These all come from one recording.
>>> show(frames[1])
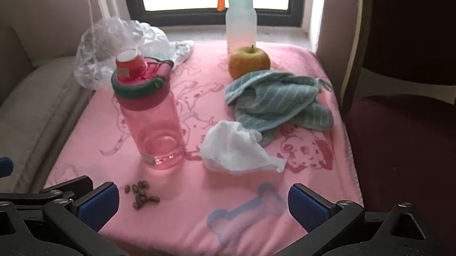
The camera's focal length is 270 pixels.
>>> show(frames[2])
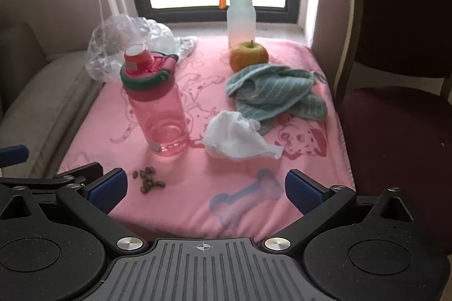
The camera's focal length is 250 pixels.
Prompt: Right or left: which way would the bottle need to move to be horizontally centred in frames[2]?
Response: Right.

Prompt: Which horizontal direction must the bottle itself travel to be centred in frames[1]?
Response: Right.

